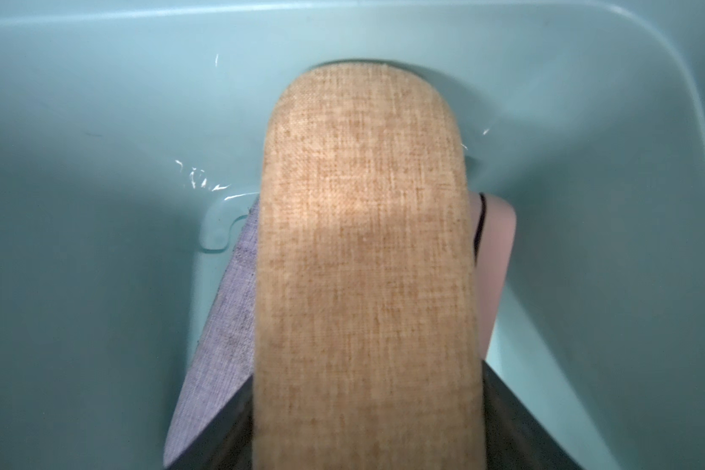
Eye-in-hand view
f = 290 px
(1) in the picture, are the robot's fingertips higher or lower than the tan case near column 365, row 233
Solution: Lower
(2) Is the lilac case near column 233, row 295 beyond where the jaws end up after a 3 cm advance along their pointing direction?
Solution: Yes
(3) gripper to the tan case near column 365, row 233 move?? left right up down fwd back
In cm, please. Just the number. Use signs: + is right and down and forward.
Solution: [-0.3, -5.1, 0.1]
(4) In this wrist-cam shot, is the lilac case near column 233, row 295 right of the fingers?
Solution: No
